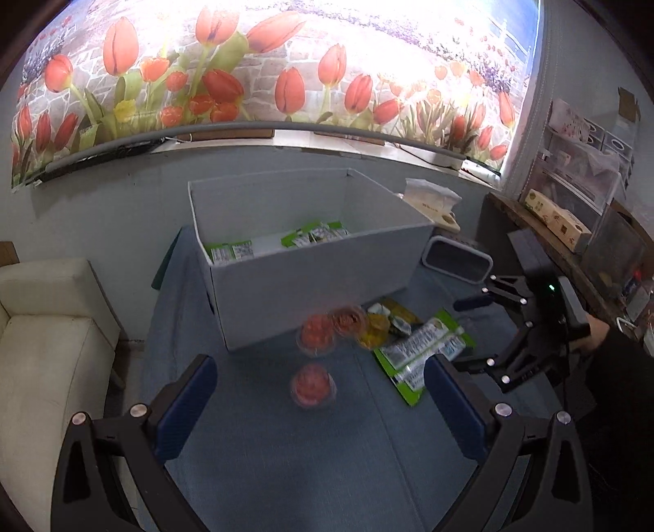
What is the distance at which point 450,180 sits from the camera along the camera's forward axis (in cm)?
60.3

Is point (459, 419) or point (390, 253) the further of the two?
point (390, 253)

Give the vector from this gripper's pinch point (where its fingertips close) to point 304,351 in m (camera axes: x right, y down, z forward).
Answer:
(-0.020, 0.042, 0.144)

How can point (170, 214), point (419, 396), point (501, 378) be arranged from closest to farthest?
point (501, 378) < point (419, 396) < point (170, 214)

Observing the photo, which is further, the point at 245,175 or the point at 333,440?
the point at 245,175

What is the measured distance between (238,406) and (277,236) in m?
0.290

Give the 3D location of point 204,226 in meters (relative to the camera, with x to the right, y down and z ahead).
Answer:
(-0.182, -0.086, 0.351)

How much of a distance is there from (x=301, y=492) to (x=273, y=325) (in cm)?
17.5

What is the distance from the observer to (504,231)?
0.790 metres

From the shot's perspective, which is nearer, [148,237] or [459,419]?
[459,419]

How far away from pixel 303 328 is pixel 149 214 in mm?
484

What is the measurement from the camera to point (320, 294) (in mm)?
274

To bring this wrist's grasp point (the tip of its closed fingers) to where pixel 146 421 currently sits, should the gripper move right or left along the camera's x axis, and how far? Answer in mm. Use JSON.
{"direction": "left", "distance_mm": 56}

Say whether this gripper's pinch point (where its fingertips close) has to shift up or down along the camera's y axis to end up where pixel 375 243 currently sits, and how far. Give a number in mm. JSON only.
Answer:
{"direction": "up", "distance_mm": 78}

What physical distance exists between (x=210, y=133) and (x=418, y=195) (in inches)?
18.22

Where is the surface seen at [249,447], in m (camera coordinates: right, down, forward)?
(-0.066, 0.149, 0.185)

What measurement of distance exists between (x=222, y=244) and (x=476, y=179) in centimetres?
77.1

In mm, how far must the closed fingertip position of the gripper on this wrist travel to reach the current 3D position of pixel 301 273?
116

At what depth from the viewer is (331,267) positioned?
25.4cm

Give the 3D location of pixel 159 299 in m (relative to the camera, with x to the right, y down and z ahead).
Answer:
(-0.224, 0.023, 0.292)

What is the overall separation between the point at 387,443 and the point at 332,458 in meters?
0.058

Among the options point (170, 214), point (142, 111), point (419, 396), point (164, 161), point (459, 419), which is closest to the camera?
point (459, 419)

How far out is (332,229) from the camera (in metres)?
0.438

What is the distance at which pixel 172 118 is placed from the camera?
333 mm

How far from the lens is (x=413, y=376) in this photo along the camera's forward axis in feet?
0.836

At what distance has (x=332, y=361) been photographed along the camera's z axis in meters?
0.271

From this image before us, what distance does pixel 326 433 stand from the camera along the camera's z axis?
0.209 metres
